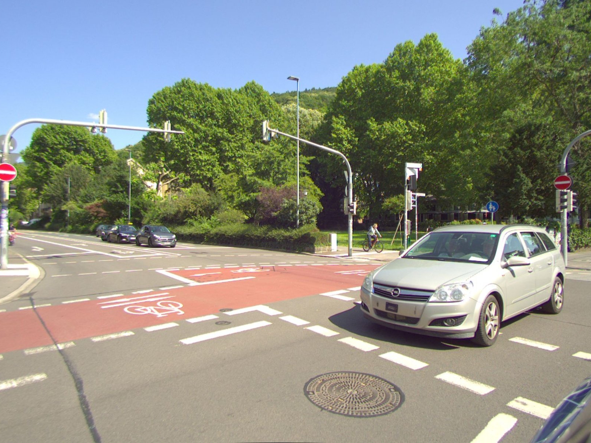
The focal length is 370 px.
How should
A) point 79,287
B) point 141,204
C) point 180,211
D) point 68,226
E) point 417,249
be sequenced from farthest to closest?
point 68,226
point 141,204
point 180,211
point 79,287
point 417,249

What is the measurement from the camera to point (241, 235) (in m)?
26.8

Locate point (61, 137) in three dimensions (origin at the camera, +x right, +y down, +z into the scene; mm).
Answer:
(-49868, -17252, 75999)

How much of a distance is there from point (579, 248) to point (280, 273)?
779 inches

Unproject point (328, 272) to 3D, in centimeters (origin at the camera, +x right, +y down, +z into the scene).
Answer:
(102, 153, 1136)

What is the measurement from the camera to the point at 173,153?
6797cm

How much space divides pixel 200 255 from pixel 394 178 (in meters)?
53.7

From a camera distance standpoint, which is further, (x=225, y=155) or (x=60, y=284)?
(x=225, y=155)

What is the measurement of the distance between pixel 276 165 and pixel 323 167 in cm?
3608

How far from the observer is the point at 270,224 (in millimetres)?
25549

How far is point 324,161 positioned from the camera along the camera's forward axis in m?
73.3

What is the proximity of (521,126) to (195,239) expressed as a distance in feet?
82.3

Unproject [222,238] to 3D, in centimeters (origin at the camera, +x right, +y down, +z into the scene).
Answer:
(-577, 128, 2857)

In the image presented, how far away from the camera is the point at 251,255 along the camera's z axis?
1803 cm

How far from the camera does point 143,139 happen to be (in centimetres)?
7393

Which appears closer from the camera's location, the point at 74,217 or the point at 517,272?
the point at 517,272

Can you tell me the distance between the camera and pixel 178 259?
1561 centimetres

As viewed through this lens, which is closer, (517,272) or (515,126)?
(517,272)

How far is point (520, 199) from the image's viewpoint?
20.4m

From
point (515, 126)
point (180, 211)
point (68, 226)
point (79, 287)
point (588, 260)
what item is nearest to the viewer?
point (79, 287)

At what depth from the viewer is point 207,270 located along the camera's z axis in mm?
11978

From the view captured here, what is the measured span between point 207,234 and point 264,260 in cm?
1639

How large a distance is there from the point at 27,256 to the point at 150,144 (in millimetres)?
59257
